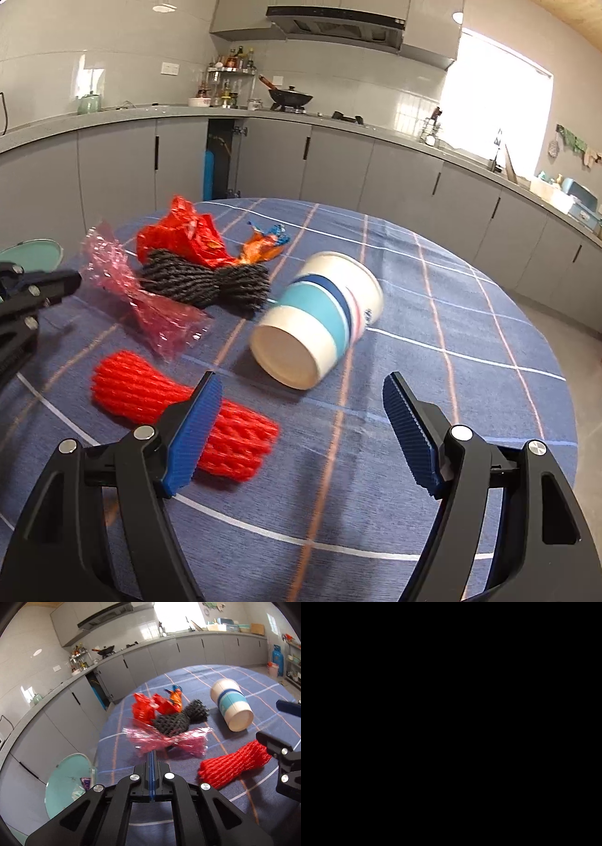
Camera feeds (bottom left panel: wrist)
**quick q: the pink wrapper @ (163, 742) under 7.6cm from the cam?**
No.

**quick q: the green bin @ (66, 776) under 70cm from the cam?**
Yes.

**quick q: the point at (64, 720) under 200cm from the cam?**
Yes.

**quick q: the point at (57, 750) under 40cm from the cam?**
No.

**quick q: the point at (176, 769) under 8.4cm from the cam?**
No.

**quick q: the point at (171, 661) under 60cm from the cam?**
No.

